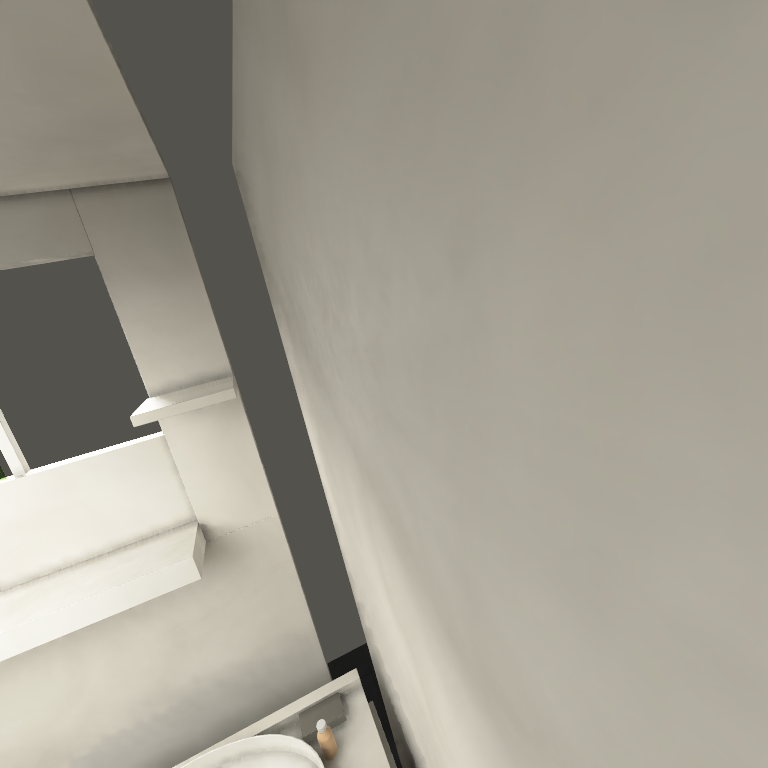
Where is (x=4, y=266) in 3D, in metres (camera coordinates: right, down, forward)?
(-1.021, -0.316, 1.043)

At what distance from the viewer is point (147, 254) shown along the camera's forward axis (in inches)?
44.42

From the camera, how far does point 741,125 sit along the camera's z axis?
0.094 m

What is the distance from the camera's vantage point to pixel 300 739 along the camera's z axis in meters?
1.233

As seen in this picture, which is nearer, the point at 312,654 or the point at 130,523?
the point at 130,523

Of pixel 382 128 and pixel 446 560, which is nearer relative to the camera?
pixel 382 128

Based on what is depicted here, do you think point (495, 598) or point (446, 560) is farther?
point (446, 560)

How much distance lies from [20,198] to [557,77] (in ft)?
4.540

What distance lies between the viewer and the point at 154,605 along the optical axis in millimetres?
1307

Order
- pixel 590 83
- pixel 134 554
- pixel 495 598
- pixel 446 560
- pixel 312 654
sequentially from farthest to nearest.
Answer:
1. pixel 312 654
2. pixel 134 554
3. pixel 446 560
4. pixel 495 598
5. pixel 590 83

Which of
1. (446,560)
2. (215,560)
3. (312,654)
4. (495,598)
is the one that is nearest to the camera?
(495,598)

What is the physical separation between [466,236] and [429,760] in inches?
47.07

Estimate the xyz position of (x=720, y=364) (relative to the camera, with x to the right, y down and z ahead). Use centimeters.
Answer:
(9.8, -0.6, 11.3)

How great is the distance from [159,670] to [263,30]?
1792mm

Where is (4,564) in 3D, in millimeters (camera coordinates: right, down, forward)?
(-1126, 536, 1151)

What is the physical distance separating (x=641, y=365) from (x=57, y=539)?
5.222 feet

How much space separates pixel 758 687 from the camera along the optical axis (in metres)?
0.130

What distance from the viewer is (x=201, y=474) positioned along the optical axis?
1288 mm

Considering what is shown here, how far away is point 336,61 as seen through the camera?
294 millimetres

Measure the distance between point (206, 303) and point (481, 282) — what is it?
3.884 feet

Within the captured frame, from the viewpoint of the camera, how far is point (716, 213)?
0.340 feet

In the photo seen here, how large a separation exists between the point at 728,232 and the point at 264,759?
1.676 meters

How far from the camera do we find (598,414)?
0.160 metres
